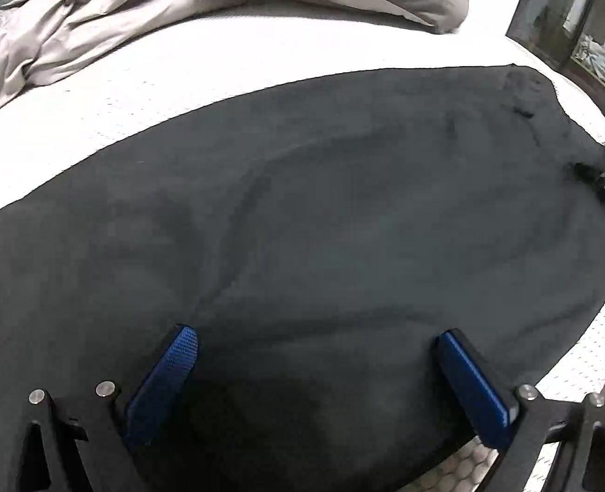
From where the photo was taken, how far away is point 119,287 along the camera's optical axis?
13.9 cm

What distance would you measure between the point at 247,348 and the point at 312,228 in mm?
72

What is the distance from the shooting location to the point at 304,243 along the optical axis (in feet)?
0.50

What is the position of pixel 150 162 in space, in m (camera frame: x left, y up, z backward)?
(0.110, 0.060, -0.181)

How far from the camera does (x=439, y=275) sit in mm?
144

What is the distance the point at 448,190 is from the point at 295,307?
12.7 cm

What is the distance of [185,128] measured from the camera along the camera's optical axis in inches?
7.79

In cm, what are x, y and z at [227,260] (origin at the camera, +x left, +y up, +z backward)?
(3.9, -0.8, -14.7)

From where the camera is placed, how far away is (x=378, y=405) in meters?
0.11

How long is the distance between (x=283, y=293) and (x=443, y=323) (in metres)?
0.08

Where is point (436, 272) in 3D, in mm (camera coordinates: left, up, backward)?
(-73, -14, -145)

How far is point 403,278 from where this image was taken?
0.14m

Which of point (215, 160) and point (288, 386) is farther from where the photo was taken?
point (215, 160)

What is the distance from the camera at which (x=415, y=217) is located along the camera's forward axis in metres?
0.16

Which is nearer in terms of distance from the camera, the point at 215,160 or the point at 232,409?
the point at 232,409

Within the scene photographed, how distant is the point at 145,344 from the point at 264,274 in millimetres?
72

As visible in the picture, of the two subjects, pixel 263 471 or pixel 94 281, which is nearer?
pixel 263 471

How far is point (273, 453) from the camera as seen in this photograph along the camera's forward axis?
0.332 feet

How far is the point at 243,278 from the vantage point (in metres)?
0.14

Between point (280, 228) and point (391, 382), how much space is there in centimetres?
9.7

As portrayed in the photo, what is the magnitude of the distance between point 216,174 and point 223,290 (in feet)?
0.26
